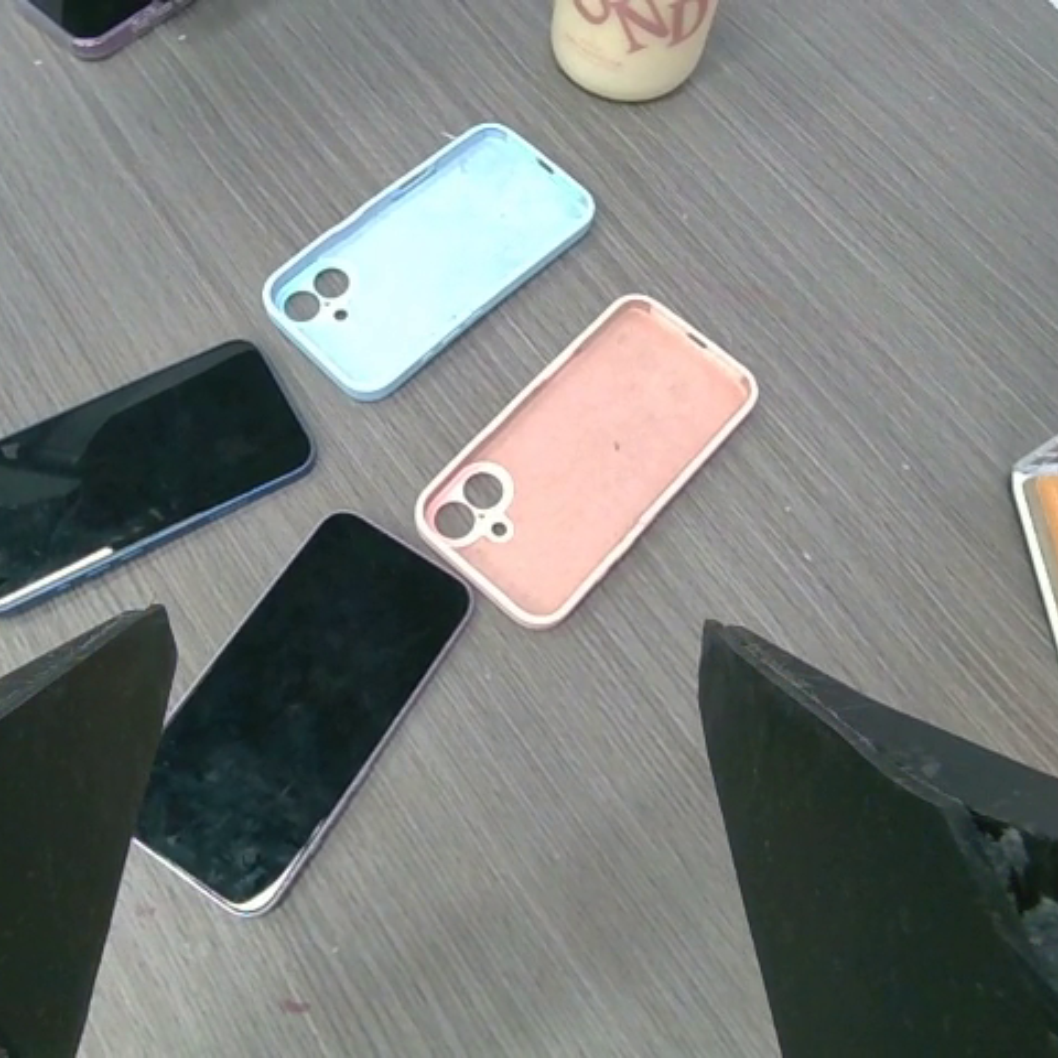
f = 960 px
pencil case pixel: not in this picture
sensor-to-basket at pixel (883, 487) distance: not in frame
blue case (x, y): (430, 258)
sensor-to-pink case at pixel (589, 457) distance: 0.401 meters
